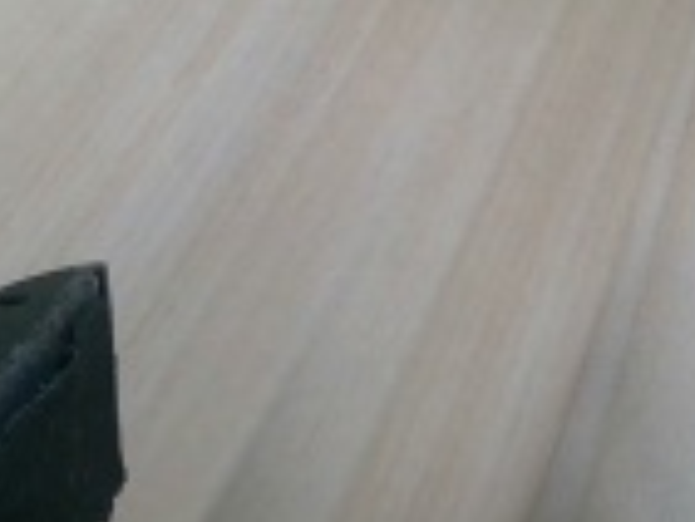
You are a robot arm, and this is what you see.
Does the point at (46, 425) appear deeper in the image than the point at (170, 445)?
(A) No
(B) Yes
(A)
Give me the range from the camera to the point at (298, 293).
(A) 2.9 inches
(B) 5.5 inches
(B)
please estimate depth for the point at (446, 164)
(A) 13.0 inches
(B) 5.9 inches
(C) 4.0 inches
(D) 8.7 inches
(B)
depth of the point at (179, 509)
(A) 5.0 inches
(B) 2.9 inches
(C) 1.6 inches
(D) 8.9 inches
(A)
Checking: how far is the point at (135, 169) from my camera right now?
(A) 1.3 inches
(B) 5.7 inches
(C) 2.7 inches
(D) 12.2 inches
(B)
